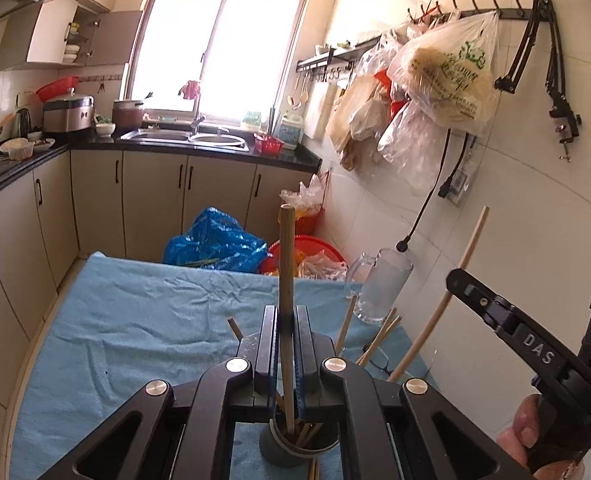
In camera coordinates, the wooden chopstick @ <287, 268> has a depth of 4.4 in.
In camera coordinates, the dark round holder @ <296, 452> has a depth of 7.8 in.
In camera coordinates, the blue cloth @ <139, 315> has a depth of 14.9 in.
In camera coordinates, point <162, 84> has a depth of 57.1 in.
In camera coordinates, point <209, 98> has a depth of 63.0 in.
In camera coordinates, point <483, 408> has a depth of 15.1 in.
In the real scene, the dark round holder @ <296, 452> and the wooden chopstick @ <287, 268> are separated by 8.5 in, point to point.
Along the camera's viewing axis, point <259, 36> is 57.2 in out.
